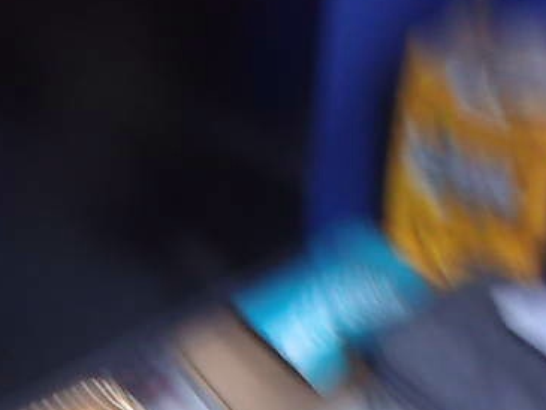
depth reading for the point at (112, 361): 51.0 cm
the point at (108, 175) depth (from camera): 42.4 cm
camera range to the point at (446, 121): 78.7 cm
